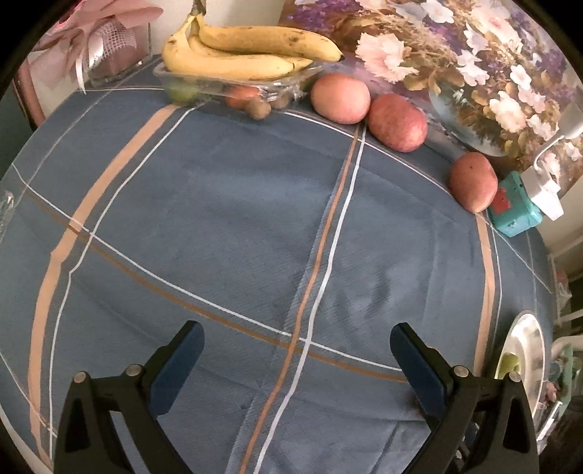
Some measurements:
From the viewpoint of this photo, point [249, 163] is 0.19 metres away.
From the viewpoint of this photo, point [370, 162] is 0.22 metres away.
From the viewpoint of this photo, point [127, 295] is 0.13 metres away.
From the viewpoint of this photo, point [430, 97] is 0.21 metres away.
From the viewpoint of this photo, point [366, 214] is 0.19 metres away.
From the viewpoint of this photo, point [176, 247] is 0.15 metres away.
